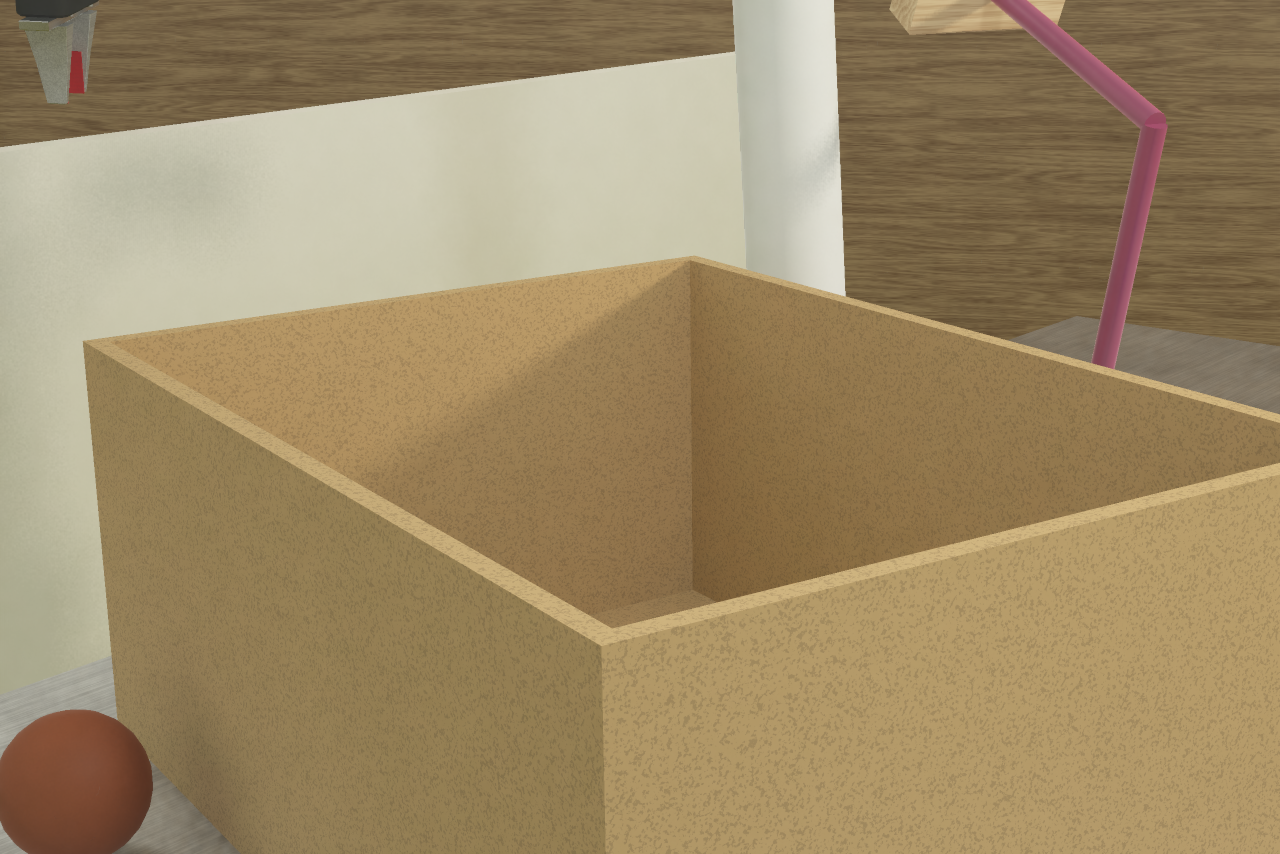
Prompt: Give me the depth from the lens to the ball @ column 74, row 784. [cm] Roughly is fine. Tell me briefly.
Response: That's 72 cm.

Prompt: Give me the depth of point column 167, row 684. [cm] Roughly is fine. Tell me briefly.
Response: That's 80 cm.

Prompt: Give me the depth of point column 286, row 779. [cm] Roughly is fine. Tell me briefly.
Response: That's 70 cm.

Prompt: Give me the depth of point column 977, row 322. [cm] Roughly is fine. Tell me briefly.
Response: That's 320 cm.

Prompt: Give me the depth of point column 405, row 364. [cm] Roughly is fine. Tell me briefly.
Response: That's 89 cm.

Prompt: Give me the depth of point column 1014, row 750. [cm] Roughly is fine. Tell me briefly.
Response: That's 59 cm.

